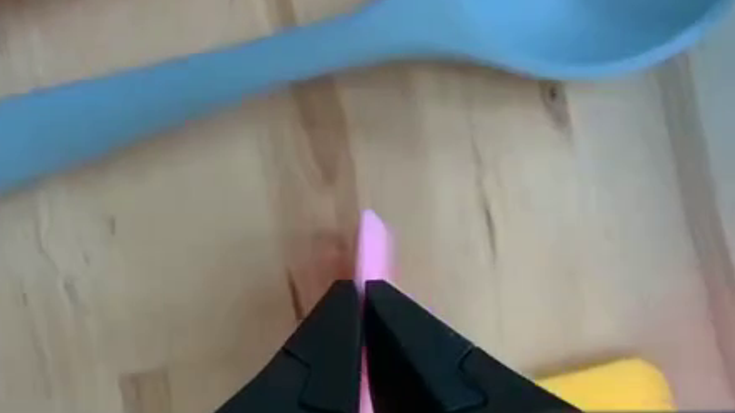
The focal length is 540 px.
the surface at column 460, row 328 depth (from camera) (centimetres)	14.5
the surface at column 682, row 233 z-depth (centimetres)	16.8
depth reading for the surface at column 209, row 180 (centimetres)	12.8
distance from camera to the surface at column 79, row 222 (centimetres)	11.9
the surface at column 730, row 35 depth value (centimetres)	17.7
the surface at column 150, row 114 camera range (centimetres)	11.1
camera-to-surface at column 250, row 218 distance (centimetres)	13.0
